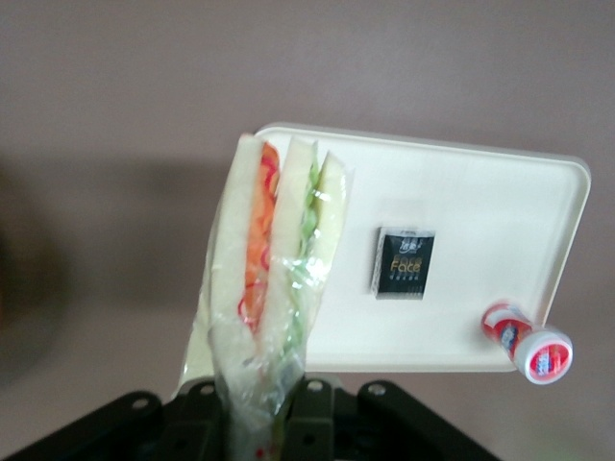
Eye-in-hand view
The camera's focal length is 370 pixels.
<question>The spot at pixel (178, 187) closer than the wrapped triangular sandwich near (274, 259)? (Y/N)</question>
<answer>N</answer>
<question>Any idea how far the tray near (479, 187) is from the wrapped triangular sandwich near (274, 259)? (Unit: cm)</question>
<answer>35cm</answer>
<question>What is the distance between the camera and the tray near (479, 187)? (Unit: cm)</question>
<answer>40cm</answer>
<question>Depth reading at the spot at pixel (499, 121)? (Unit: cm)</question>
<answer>39cm</answer>
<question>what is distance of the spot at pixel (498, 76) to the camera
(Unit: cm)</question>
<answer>38cm</answer>
